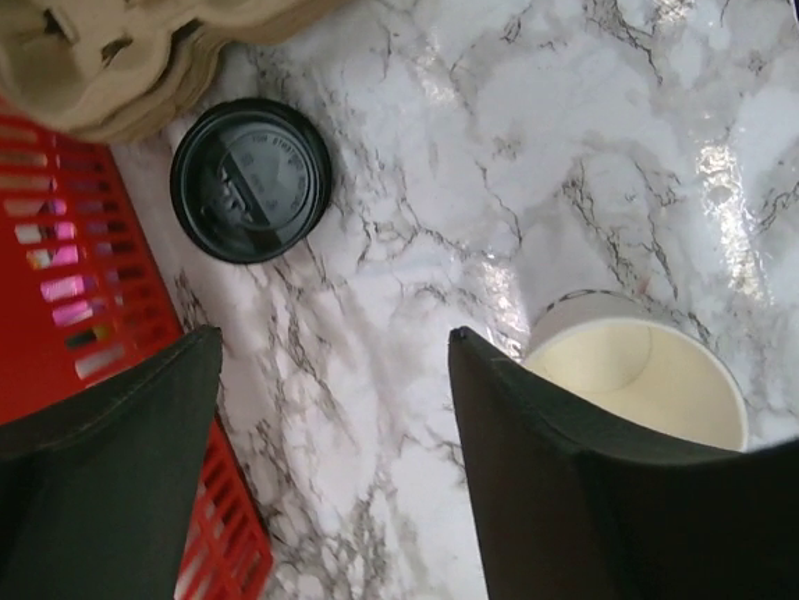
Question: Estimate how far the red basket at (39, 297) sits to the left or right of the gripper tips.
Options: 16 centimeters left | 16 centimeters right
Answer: 16 centimeters left

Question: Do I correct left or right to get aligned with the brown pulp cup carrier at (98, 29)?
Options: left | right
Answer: left

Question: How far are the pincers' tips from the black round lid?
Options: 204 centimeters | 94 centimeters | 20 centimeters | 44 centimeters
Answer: 20 centimeters

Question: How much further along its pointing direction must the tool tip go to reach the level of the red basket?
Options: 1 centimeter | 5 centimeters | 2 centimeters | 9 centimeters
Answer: 9 centimeters

